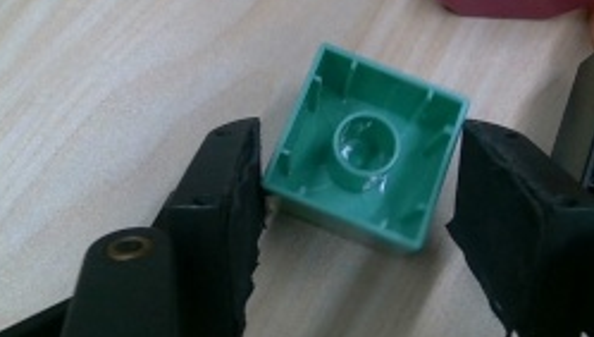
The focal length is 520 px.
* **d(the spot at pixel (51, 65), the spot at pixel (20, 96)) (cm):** 1.0
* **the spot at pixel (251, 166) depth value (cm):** 9.0
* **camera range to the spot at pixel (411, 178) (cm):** 9.8
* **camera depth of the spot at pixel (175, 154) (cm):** 12.2
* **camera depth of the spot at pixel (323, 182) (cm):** 10.5
